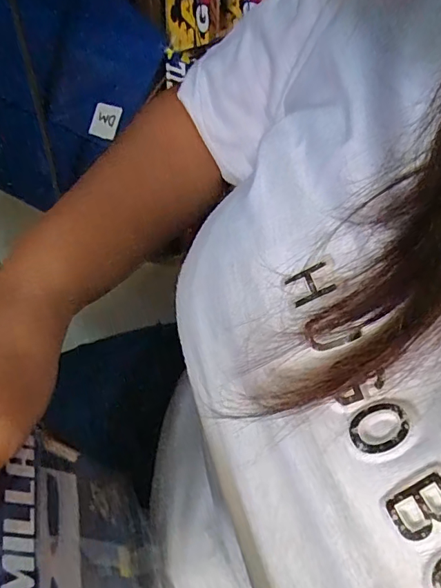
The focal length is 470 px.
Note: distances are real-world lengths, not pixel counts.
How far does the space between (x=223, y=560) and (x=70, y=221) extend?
0.19 m

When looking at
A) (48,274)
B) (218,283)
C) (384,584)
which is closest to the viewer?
(384,584)

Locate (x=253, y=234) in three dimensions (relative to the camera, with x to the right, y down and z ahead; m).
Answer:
(0.013, -0.024, 0.188)

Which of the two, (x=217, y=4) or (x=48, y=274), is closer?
(x=48, y=274)

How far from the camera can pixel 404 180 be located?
158mm

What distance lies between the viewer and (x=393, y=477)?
13.9 cm

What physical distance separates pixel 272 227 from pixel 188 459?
16.7cm

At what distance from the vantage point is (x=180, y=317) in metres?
0.24

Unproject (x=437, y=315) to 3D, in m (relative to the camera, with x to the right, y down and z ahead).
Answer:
(0.069, 0.007, 0.149)

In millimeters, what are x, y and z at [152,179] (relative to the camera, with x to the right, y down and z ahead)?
(-45, -77, 306)

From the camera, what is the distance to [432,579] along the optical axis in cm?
12.5

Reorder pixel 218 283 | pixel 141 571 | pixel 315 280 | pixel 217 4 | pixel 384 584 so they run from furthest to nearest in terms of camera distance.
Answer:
pixel 217 4 > pixel 141 571 > pixel 218 283 > pixel 315 280 > pixel 384 584

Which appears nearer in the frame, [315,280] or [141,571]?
[315,280]

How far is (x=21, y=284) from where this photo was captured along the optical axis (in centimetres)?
21.5

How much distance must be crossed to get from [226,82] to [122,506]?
0.26 meters

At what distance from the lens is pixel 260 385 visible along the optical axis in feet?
0.54

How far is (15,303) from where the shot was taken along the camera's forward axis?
0.21m

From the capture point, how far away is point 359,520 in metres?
0.14

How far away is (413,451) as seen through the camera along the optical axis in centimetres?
14.0

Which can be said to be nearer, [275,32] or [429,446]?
[429,446]

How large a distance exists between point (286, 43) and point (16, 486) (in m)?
0.25

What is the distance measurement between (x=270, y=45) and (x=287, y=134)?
0.08 meters

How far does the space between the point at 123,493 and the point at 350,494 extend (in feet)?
0.62
